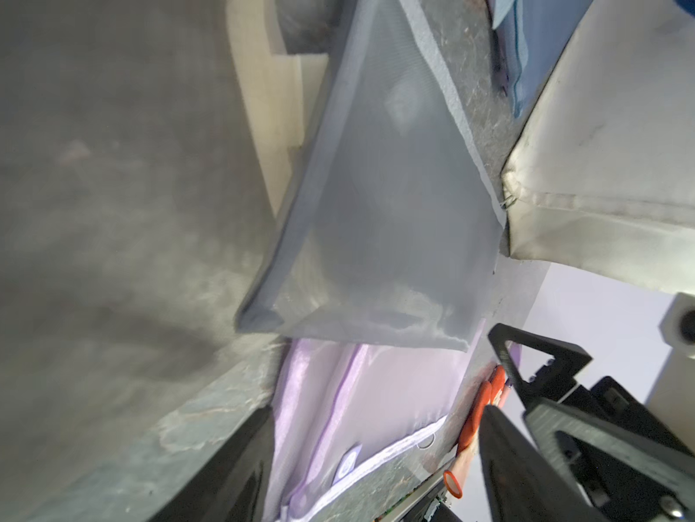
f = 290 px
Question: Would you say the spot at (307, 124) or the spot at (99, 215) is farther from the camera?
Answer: the spot at (307, 124)

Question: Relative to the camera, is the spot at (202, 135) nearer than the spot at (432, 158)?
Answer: yes

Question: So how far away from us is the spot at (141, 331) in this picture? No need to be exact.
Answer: roughly 9 centimetres

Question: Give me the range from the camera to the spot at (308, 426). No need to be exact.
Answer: roughly 16 centimetres

